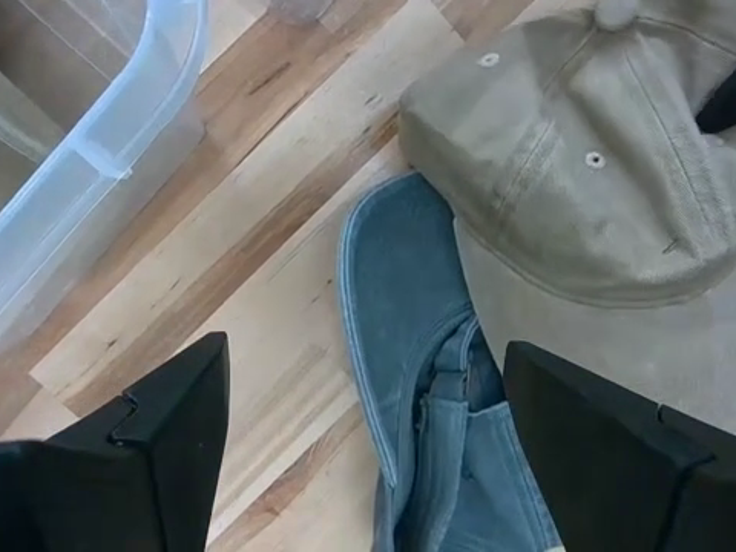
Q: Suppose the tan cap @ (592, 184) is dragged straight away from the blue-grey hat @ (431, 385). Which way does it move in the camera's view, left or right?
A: Right.
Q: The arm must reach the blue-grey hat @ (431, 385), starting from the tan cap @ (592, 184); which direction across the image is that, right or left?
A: Left.
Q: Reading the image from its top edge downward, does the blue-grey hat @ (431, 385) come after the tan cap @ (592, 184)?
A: Yes.
